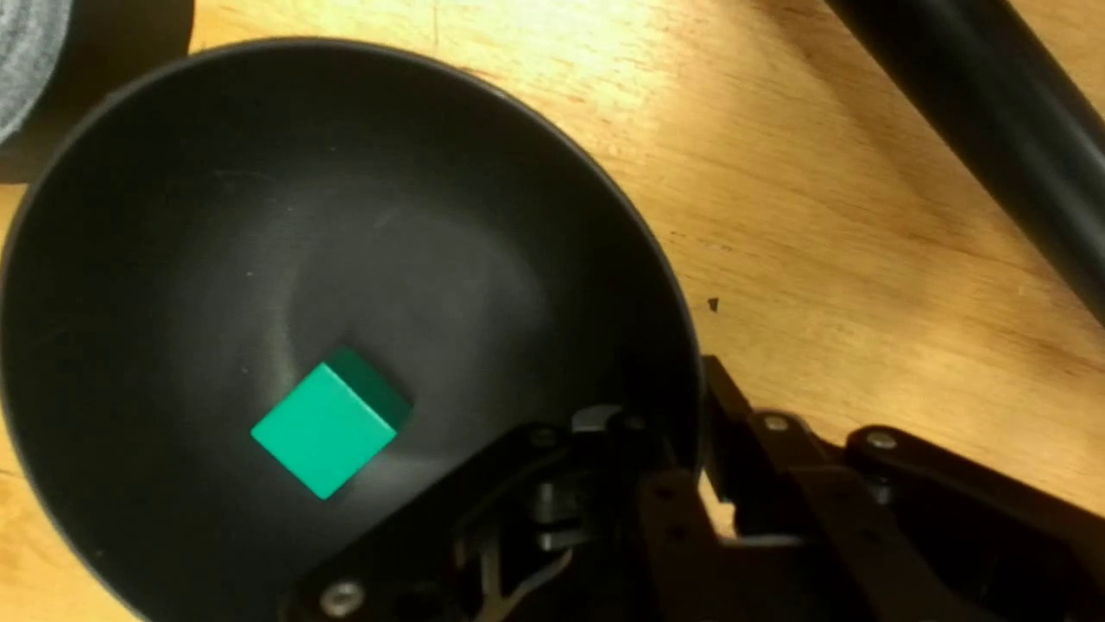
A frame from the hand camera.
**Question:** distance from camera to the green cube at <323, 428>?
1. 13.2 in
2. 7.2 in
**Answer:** 2

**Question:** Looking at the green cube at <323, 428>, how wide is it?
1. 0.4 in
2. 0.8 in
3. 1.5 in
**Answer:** 3

